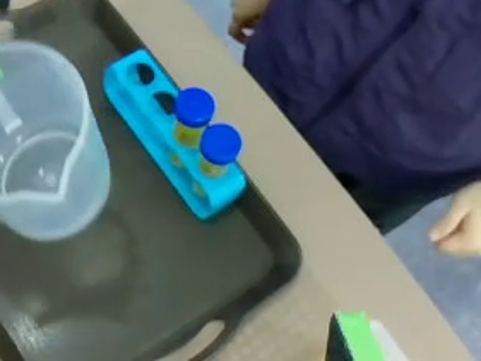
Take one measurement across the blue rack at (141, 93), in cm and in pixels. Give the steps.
Physical size ≈ 17.3 cm
Edges: (117, 62), (228, 206)
Size in the image = √((228 − 117)² + (206 − 62)²) = 182 px
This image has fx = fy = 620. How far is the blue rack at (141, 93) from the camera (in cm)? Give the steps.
Depth = focal length × physical size / size in the image = 620 × 17.3 / 182 = 58.9 cm
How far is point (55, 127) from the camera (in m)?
0.43
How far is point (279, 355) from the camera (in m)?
0.56
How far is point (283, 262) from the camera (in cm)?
58.0
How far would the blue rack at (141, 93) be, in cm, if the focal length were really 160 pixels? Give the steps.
Depth = focal length × physical size / size in the image = 160 × 17.3 / 182 = 15.2 cm
